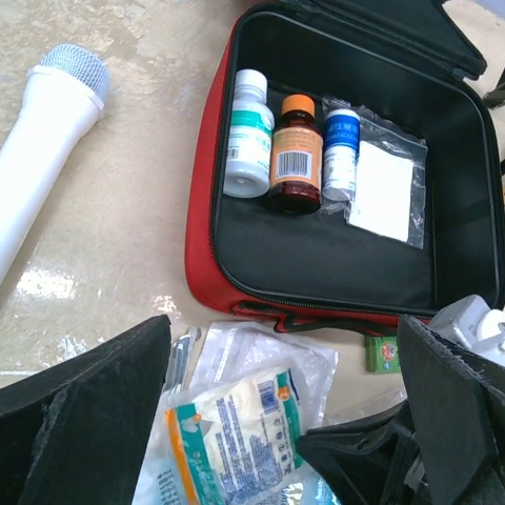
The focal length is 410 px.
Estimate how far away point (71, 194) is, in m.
0.293
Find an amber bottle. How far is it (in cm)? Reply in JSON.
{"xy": [296, 158], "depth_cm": 32.2}
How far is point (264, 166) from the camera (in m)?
0.310
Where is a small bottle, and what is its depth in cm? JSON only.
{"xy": [340, 147], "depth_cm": 35.9}
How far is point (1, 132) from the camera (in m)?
0.282
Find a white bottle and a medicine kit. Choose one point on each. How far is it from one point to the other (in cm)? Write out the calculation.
White bottle: pixel (246, 142), depth ≈ 30.5 cm
Medicine kit: pixel (200, 200), depth ≈ 27.2 cm
Offset in the image plane ≈ 5.4 cm
Depth offset = 30.5 - 27.2 = 3.3 cm
Straight-line distance = √(offset in the image plane² + depth offset²) = √(5.4² + 3.3²) = 6.3 cm
